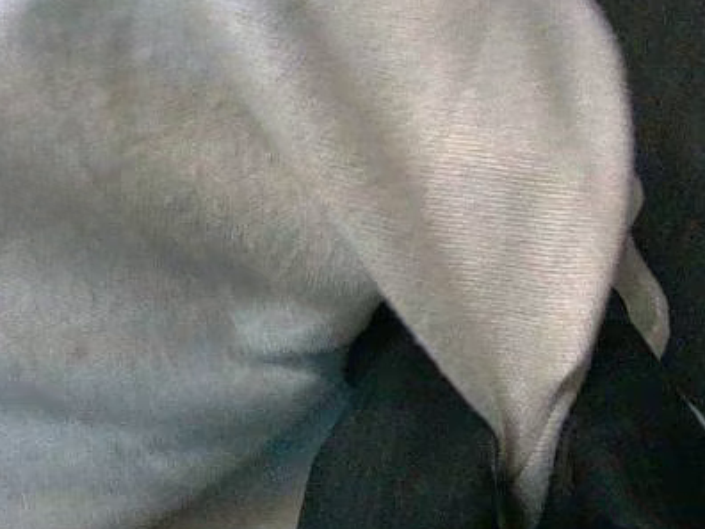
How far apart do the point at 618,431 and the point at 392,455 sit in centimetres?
1.9

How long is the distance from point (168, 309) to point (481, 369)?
0.097 feet

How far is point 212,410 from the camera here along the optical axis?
7.3 cm

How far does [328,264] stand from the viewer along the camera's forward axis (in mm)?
68

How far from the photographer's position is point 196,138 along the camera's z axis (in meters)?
0.068

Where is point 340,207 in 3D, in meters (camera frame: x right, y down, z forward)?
(-0.001, -0.005, 0.066)

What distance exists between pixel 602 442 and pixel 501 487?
0.011 metres

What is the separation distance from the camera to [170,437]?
0.075 meters

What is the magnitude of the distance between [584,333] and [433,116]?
2.4 cm

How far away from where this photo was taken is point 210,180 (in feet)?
0.221

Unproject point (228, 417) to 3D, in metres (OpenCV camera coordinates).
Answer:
(-0.012, 0.015, 0.074)

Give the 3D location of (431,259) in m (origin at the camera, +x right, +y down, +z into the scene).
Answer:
(0.007, 0.000, 0.066)

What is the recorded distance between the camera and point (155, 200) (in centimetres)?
6.8

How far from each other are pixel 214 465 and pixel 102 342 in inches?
0.72

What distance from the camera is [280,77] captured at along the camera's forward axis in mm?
66

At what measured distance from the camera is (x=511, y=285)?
6.5cm

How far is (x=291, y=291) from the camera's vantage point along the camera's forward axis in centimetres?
6.9
